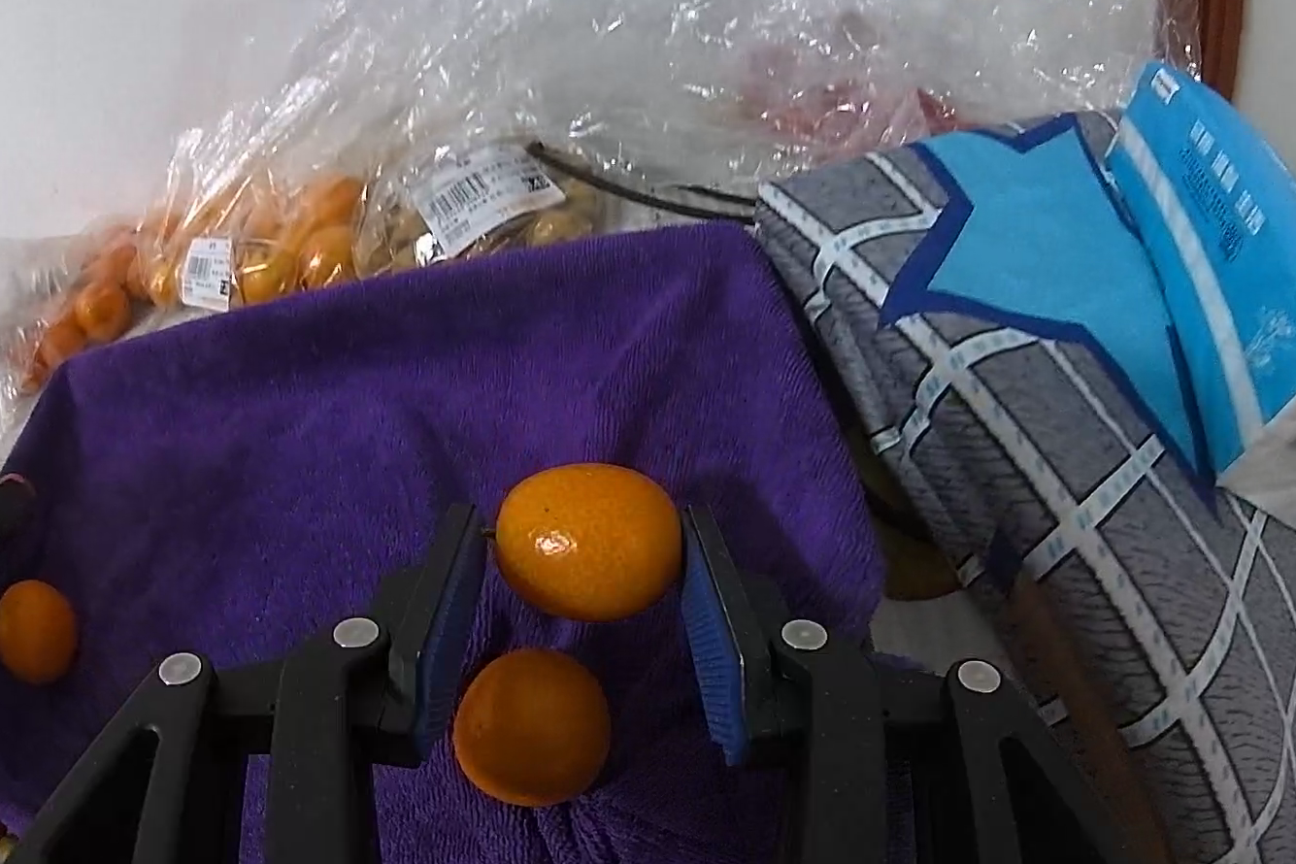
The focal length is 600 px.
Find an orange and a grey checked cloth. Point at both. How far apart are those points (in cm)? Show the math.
Orange: pixel (587, 542), depth: about 10.2 cm
Grey checked cloth: pixel (1024, 433), depth: about 9.2 cm
Difference in the image plane: about 8.7 cm
Depth difference = 10.2 - 9.2 = 1.0 cm
Total distance = sqrt(difference in the image plane^2 + depth difference^2) = sqrt(8.7^2 + 1.0^2) = 8.8 cm
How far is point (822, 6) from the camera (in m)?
0.225
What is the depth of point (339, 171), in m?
0.271
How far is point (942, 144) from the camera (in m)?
0.161
